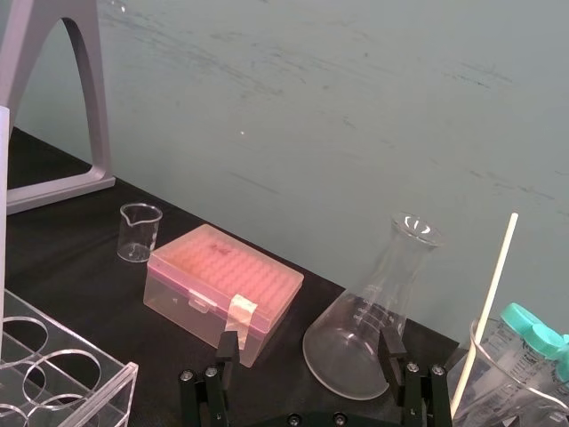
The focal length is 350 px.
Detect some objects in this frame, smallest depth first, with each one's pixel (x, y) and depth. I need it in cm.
large glass beaker: [497, 390]; 22.9 cm
small glass beaker: [492, 395]; 23.1 cm
pink pipette tip box: [206, 281]; 28.2 cm
glass Erlenmeyer flask: [340, 347]; 29.1 cm
gray plastic stand: [30, 22]; 29.4 cm
small glass beaker: [140, 221]; 32.8 cm

